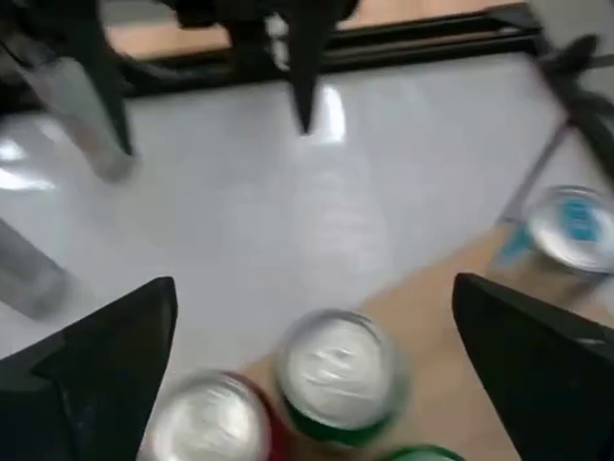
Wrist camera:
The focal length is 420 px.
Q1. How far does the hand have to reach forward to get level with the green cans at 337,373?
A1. 6.4 centimetres

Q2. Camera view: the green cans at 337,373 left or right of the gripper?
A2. right

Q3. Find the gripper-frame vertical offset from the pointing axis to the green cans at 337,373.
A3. 7.6 centimetres down

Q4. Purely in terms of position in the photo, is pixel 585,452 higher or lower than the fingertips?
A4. lower

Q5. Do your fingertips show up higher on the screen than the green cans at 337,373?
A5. yes

